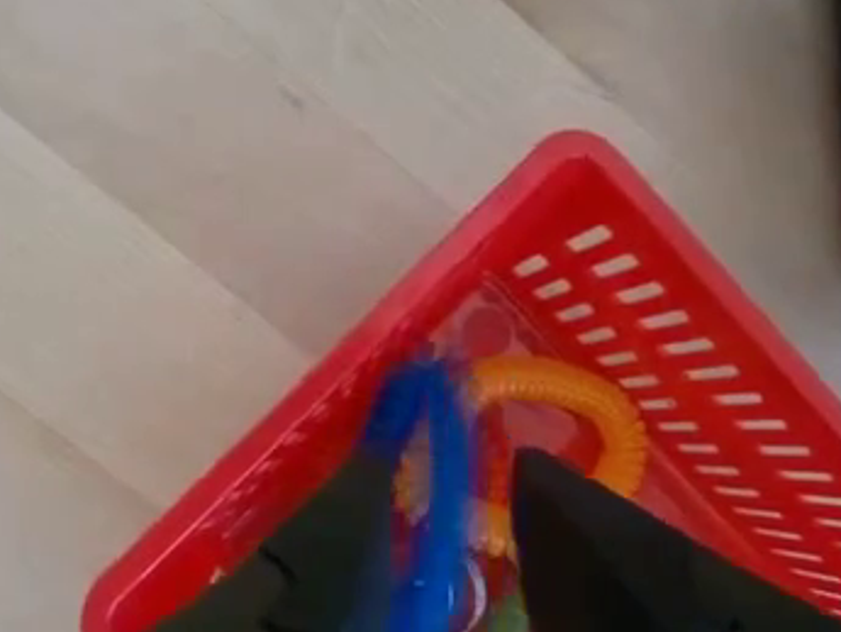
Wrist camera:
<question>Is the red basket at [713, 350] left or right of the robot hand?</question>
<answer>right</answer>
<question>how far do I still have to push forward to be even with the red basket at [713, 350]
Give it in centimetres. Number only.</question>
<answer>3.9</answer>
